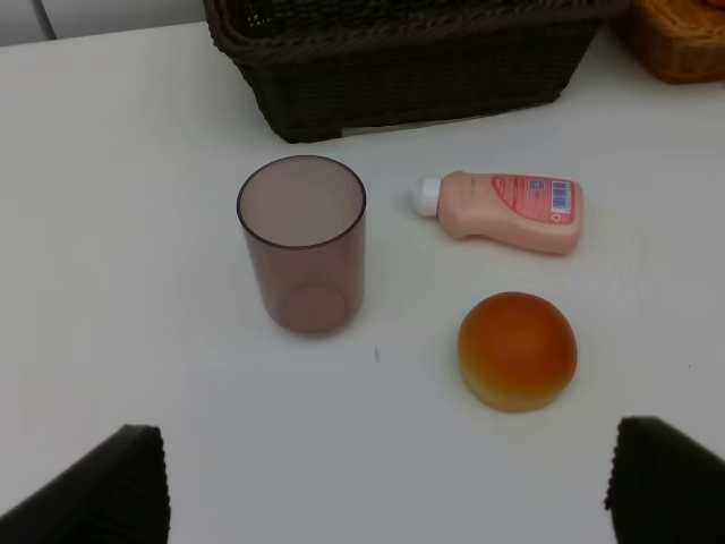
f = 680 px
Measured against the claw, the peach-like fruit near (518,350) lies right.
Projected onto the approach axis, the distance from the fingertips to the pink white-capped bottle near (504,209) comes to 32.9 centimetres.
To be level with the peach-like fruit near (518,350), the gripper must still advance 22.7 centimetres.
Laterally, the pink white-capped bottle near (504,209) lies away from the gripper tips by 8.8 centimetres to the right.
